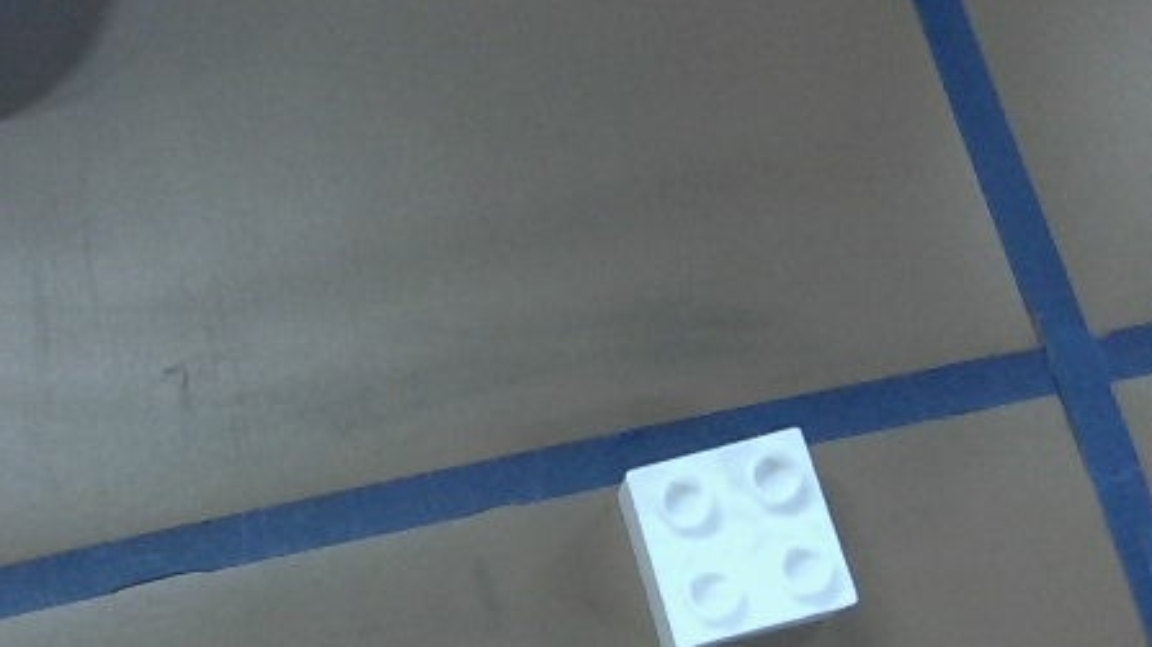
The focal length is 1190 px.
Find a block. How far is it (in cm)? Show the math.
Location: (735, 542)
Edges: (641, 568), (827, 515)
Size in pixels = √((827 - 641)² + (568 - 515)²) = 193 px
Physical size ≈ 3.3 cm
Distance = focal length · physical size / size in pixels = 1190 · 3.3 / 193 = 20.3 cm
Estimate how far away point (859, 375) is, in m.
0.232
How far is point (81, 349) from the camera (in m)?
0.241
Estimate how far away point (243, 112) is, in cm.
25.4
